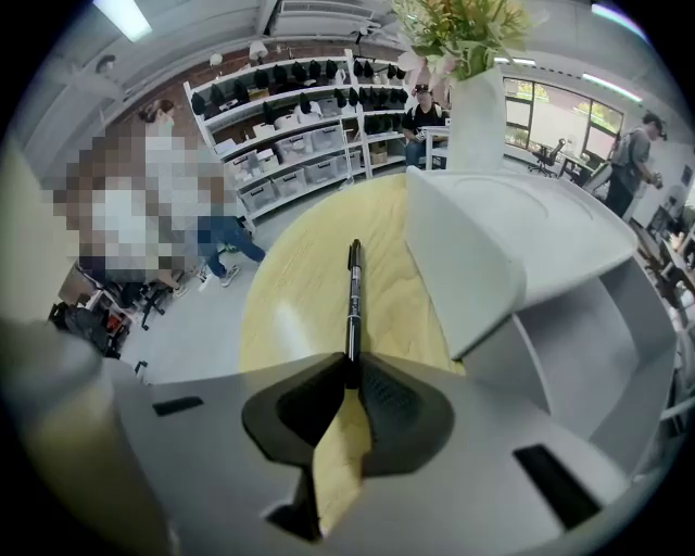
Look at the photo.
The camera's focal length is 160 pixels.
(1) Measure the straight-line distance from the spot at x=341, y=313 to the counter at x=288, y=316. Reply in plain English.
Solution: roughly 2.0 inches
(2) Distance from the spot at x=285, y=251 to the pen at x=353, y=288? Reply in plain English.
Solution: 4.6 inches or so.
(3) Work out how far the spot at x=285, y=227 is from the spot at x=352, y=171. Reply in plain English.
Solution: approx 52.9 inches
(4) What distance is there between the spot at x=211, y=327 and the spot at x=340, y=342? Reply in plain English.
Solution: About 58.0 inches, straight-line.
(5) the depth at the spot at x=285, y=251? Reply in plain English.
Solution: Somewhere near 8.1 inches.
